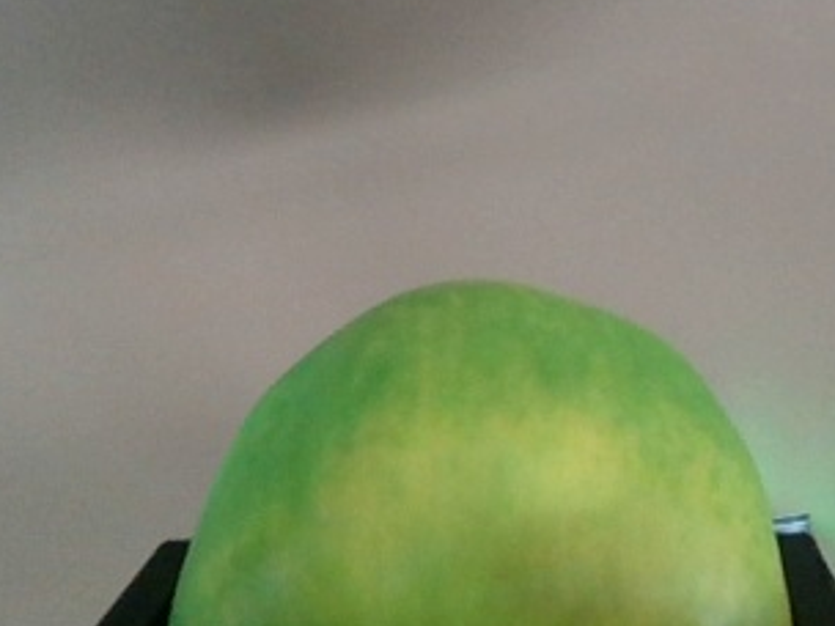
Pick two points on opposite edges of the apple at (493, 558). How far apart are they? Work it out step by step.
Actual span ~ 6.8 cm
Endpoints: (188, 558), (778, 558)
Span in the image = 778 - 188 = 590 px
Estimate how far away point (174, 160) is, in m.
0.412
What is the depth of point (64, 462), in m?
0.545
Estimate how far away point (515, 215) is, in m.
0.439
